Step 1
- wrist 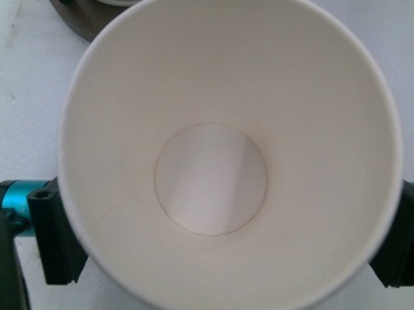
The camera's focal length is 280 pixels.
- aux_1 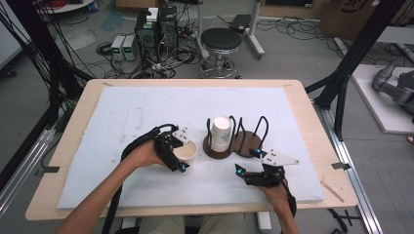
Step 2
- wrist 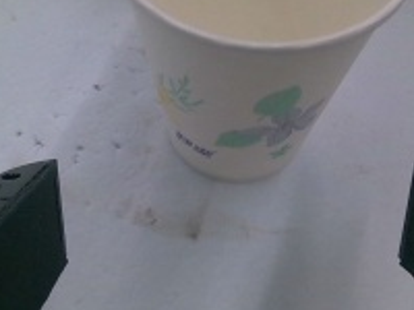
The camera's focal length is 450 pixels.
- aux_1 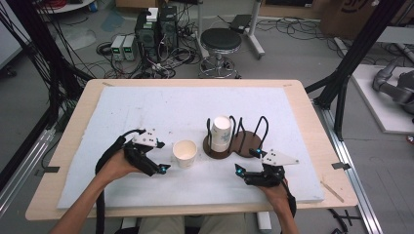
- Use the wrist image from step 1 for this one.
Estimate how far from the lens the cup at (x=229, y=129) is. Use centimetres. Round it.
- around 14 cm
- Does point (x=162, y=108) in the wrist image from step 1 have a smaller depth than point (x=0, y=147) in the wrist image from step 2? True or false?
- true
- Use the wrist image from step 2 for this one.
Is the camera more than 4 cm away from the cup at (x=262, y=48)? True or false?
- true
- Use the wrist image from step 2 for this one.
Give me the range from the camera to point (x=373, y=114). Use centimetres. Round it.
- around 18 cm
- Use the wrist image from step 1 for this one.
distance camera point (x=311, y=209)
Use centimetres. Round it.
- around 8 cm
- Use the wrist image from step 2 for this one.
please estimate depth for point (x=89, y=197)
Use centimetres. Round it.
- around 16 cm
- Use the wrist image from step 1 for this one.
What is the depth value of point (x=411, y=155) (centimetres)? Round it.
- around 14 cm
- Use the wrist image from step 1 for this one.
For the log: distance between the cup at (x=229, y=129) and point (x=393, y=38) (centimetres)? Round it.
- around 10 cm
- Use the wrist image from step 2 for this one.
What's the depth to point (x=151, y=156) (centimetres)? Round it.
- around 17 cm
